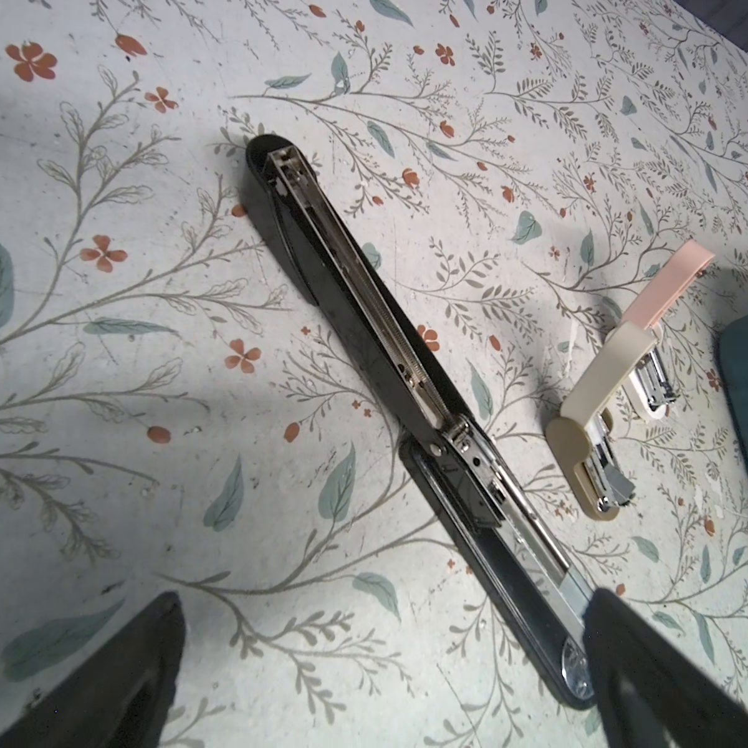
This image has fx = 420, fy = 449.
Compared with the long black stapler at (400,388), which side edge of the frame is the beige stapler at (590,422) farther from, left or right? left
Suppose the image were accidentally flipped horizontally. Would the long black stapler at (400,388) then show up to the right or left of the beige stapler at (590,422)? right
